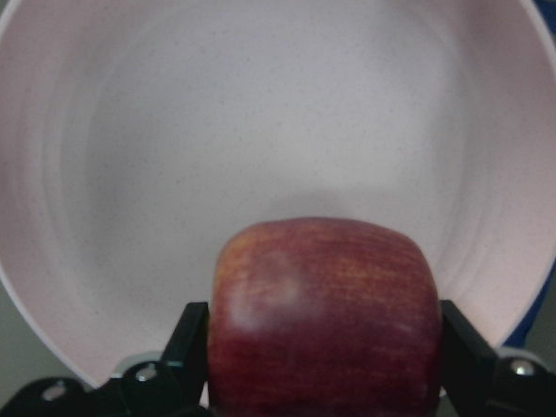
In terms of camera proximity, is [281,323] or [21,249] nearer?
[281,323]

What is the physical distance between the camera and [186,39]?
0.490 ft

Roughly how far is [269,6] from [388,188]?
0.076 meters

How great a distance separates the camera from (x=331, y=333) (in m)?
0.106

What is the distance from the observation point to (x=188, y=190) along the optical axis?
0.551ft

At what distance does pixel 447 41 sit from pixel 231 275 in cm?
10.0

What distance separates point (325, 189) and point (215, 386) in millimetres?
82

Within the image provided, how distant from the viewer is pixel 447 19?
0.137 metres

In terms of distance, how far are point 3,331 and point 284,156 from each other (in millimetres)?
150

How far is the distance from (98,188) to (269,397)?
10.3 centimetres

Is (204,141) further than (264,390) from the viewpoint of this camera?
Yes

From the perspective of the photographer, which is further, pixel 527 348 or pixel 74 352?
pixel 527 348

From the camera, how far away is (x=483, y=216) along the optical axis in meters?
0.161

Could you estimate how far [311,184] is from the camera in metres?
0.166

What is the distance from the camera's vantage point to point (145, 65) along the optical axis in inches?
5.99

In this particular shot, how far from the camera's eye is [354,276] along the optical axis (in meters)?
0.111

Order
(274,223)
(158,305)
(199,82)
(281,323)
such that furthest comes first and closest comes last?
(158,305), (199,82), (274,223), (281,323)

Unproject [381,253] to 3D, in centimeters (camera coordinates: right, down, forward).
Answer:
(2.8, 1.2, 11.7)

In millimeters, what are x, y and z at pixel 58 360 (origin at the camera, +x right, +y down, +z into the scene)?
(-100, 70, 203)

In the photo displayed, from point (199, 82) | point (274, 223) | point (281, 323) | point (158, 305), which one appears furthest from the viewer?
point (158, 305)

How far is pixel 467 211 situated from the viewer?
165 millimetres

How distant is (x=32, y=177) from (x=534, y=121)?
171 millimetres

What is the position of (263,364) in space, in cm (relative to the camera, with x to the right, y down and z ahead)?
(-0.4, 3.8, 10.8)
